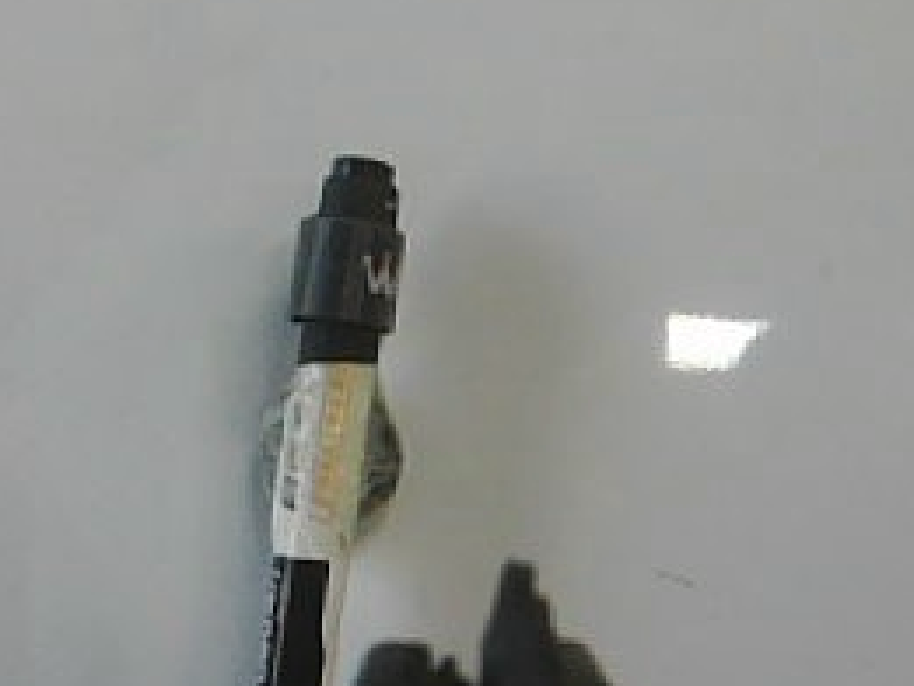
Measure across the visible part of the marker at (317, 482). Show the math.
True size ≈ 1.6 cm
Endpoints: (274, 477), (357, 487)
Apparent size = sqrt((357 - 274)^2 + (487 - 477)^2) = 84 px
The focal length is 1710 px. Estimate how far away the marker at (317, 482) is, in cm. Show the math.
Distance from the camera = focal length * true size / apparent size = 1710 * 1.6 / 84 = 32.6 cm
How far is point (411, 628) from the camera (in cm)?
35.9
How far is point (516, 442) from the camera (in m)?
0.362
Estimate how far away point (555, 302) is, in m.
0.364
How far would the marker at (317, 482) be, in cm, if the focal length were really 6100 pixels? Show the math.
Distance from the camera = focal length * true size / apparent size = 6100 * 1.6 / 84 = 116.2 cm
